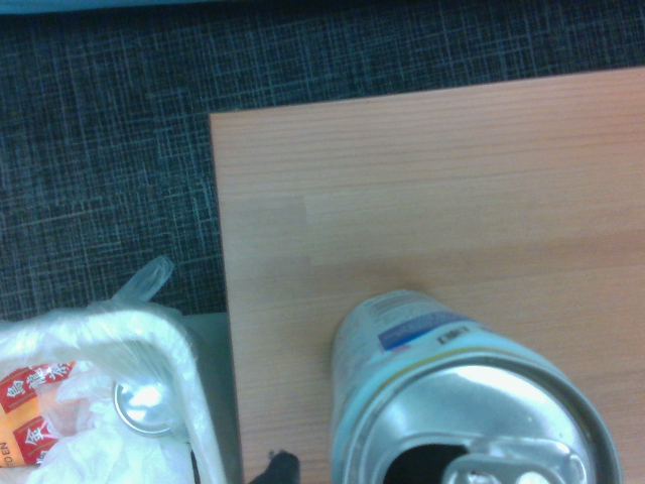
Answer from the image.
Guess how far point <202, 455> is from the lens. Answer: Around 341mm.
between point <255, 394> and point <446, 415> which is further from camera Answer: Looks like point <255, 394>.
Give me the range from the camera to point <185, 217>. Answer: It's 743mm away.
